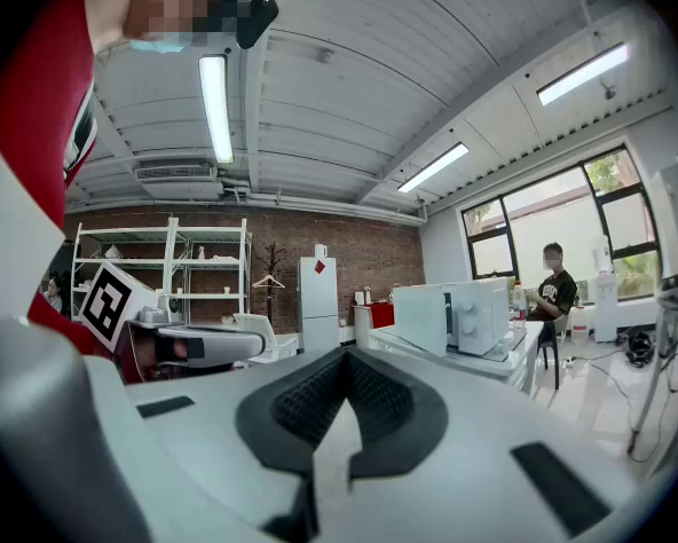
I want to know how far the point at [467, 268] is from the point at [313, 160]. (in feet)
10.9 feet
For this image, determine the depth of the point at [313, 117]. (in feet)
4.8 feet
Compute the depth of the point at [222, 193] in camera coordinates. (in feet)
7.2 feet
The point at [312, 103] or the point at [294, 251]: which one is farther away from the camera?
the point at [294, 251]
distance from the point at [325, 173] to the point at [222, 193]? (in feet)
5.2 feet
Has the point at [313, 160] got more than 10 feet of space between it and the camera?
no
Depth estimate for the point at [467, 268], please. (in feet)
9.5 feet
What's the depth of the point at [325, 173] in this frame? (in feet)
8.0 feet
